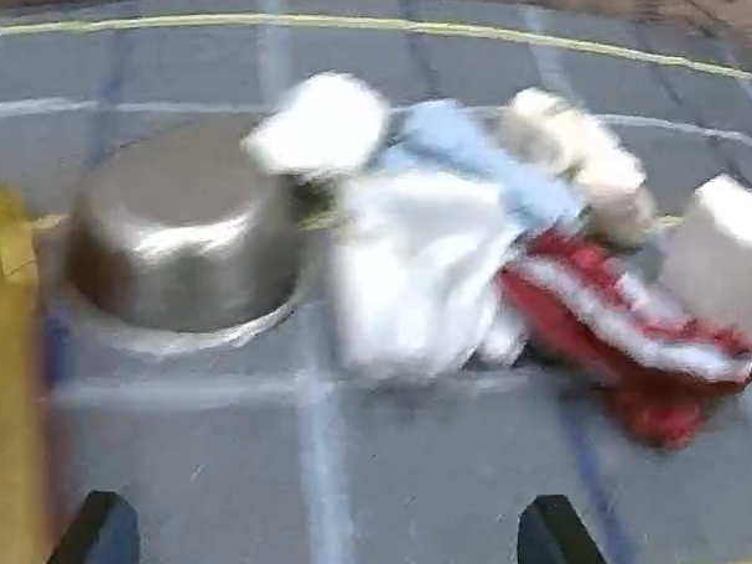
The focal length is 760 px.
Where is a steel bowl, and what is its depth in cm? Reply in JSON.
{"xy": [191, 249], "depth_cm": 30.8}
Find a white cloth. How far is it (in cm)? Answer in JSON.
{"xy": [414, 275], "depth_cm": 28.6}
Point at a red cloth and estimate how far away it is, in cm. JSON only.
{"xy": [636, 339], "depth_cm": 28.0}
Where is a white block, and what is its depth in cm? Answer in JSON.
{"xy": [741, 249], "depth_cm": 30.4}
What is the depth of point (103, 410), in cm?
28.5
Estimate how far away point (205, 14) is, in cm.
52.5
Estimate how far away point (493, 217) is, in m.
0.291
